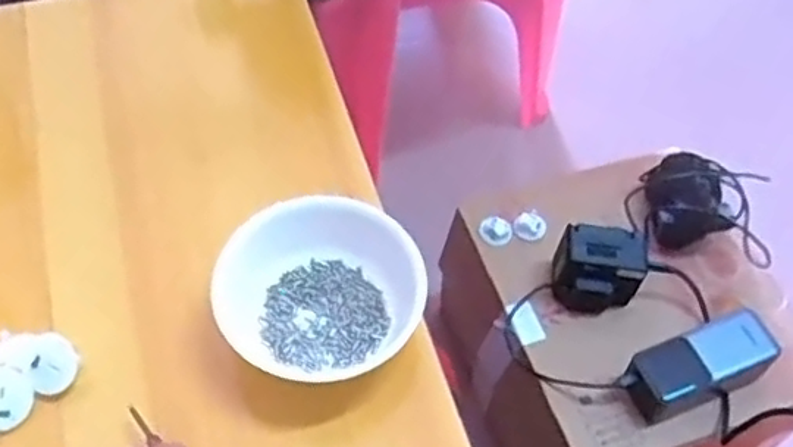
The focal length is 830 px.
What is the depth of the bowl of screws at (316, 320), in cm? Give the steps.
Endpoints: (209, 288), (427, 288)
Real size ≈ 12.7 cm
Size in the image = 427 - 209 = 218 px
Depth = focal length · real size / size in the image = 830 · 12.7 / 218 = 48.4 cm
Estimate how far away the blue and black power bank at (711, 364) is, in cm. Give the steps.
Endpoints: (629, 397), (773, 335)
Real size ≈ 14.4 cm
Size in the image = √((773 - 629)² + (397 - 335)²) = 157 px
Depth = focal length · real size / size in the image = 830 · 14.4 / 157 = 76.1 cm
